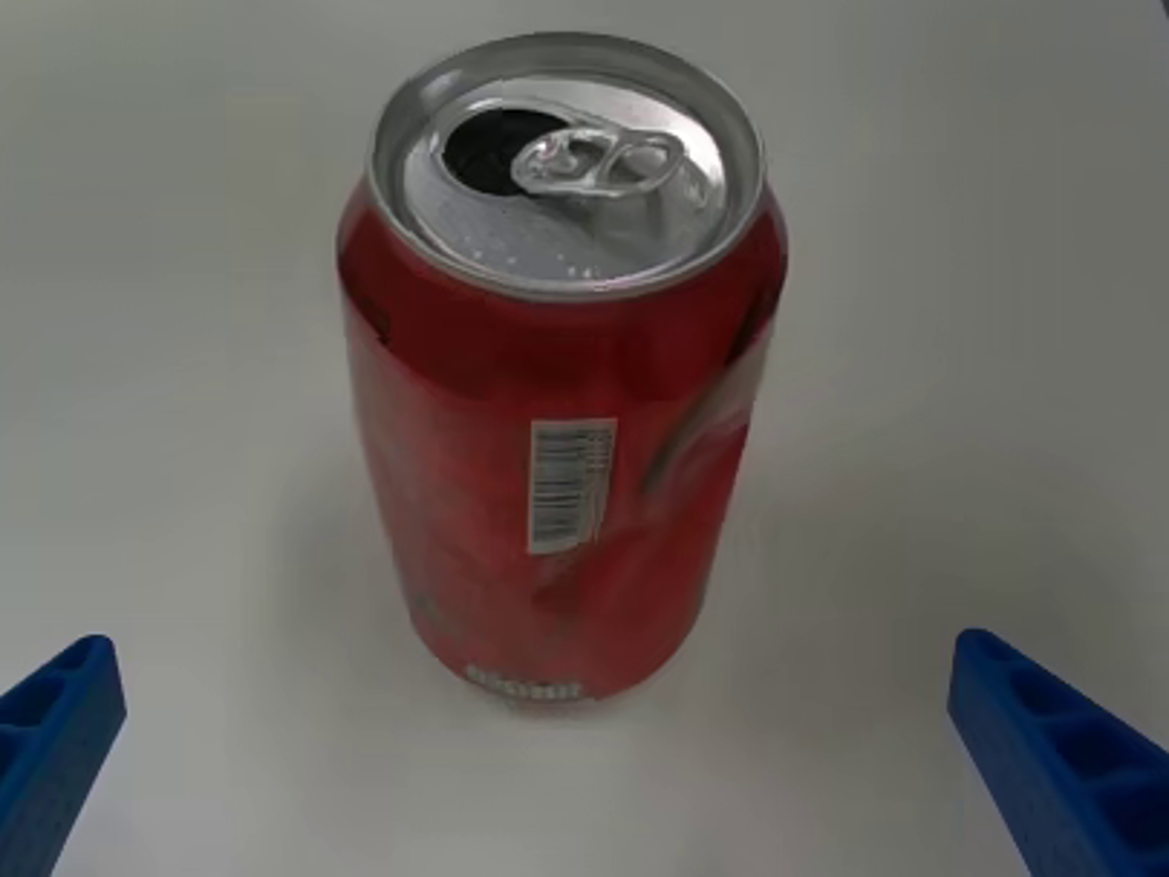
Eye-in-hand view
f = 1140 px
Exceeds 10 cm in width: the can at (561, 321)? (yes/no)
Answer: no
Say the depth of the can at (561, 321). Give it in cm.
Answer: ~14.5 cm
